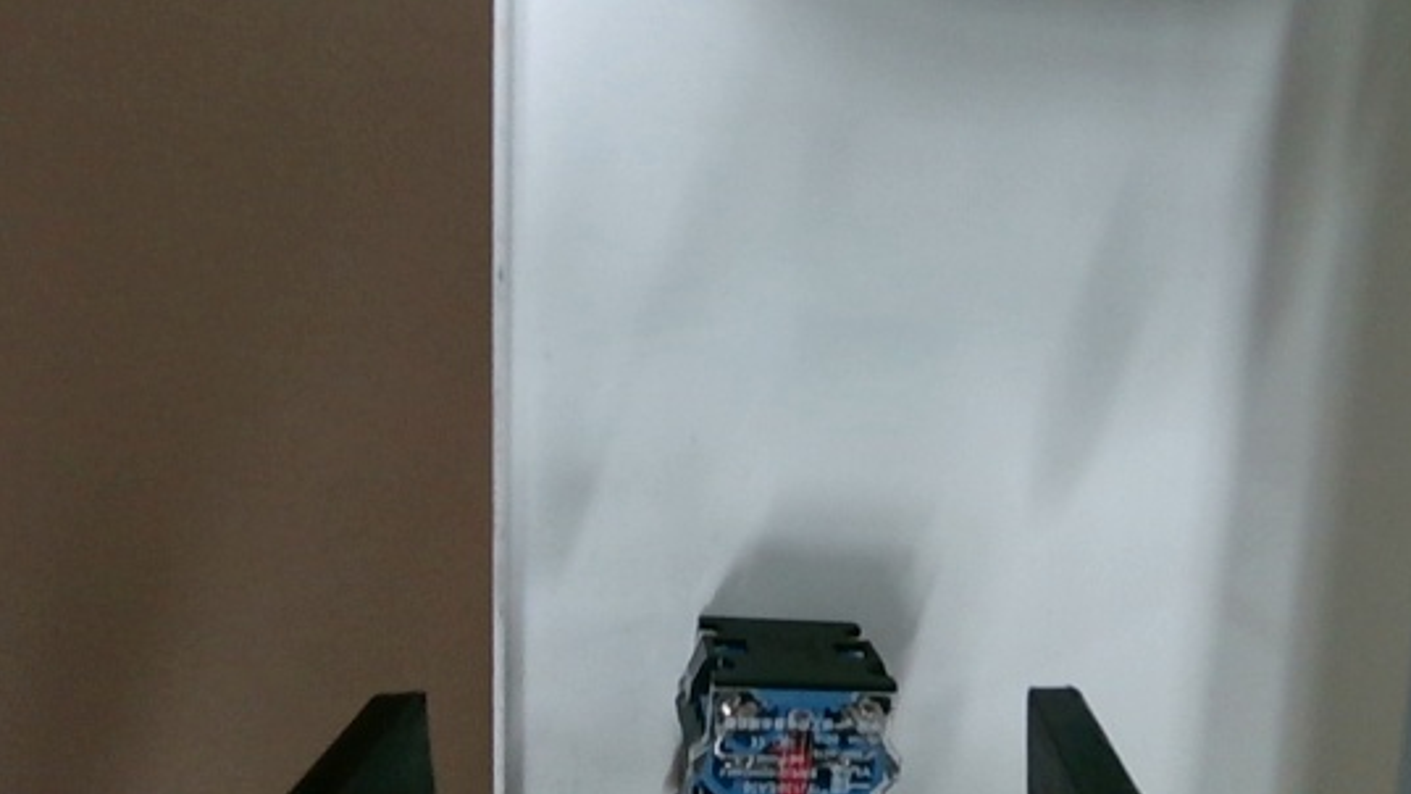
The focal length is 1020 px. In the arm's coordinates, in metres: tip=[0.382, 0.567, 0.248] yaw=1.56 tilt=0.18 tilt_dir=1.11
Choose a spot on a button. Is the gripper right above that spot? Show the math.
Button: at (781, 753)
Going straight down, the gripper lands at: (724, 691)
Gap right in the image: about 0.008 m
Gap up in the image: about -0.010 m
Image right, in the arm's axes = (cos(yaw), sin(yaw)) = (cos(1.56), sin(1.56)) = (0.011, 1.000)
Image up, in the arm's axes = (-sin(yaw), cos(yaw)) = (-1.000, 0.011)
Move = gap right * image right + gap up * image up = 0.008 * (0.011, 1.000) + (-0.010) * (-1.000, 0.011) = (0.010, 0.008) m
Goal = tip + move = (0.382, 0.567) + (0.010, 0.008) = (0.392, 0.575) m
Length of the move = sqrt(0.010^2 + 0.008^2) = 0.013 m
Lined up (within 0.02 m)? 0.013 < 0.02, so yes
